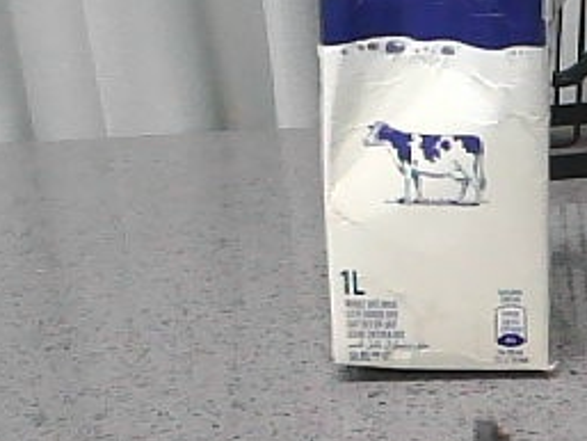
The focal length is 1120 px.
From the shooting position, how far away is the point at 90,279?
524 millimetres

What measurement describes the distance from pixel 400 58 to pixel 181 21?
0.47 m

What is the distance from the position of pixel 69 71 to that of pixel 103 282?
0.33 m

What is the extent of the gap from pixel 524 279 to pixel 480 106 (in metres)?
0.06

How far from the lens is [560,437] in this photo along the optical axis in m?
0.33

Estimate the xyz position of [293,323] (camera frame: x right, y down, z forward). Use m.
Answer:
(0.000, 0.040, 0.443)

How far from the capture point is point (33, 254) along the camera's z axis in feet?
1.88

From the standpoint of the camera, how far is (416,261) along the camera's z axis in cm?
36.4

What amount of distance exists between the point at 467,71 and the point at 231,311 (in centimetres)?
16.7

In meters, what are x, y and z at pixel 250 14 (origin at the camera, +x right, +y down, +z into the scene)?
(-0.029, -0.142, 0.797)

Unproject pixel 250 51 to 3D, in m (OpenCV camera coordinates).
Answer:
(-0.029, -0.118, 0.806)

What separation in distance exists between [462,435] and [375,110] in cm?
10.7

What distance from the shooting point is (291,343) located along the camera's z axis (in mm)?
423

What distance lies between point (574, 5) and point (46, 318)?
321 mm

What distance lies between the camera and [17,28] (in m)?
0.82

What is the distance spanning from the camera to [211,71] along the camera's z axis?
32.02 inches

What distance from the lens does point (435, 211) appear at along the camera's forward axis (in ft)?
1.17

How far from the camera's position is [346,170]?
0.36 metres
